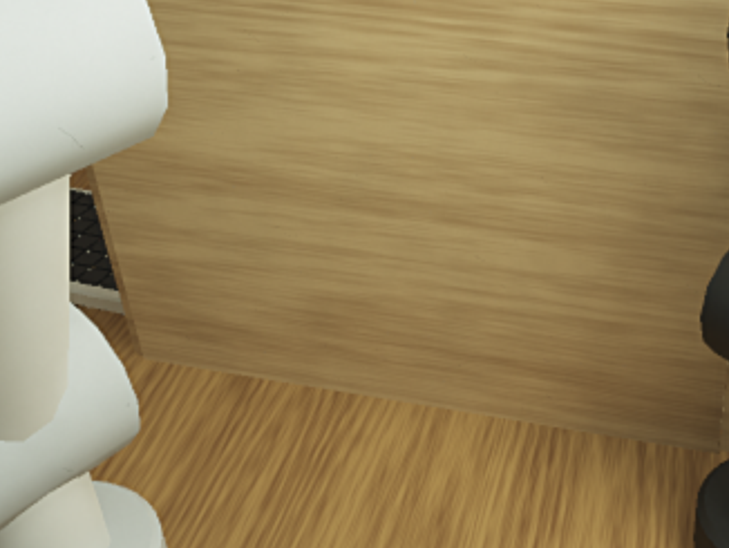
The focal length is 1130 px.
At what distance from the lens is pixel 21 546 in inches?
22.19

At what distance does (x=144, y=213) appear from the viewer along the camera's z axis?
734mm

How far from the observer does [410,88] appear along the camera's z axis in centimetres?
61.0

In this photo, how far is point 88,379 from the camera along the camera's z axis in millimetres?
548

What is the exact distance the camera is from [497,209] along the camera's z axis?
62.9 cm

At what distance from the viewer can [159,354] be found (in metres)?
0.80

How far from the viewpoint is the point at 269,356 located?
761 mm
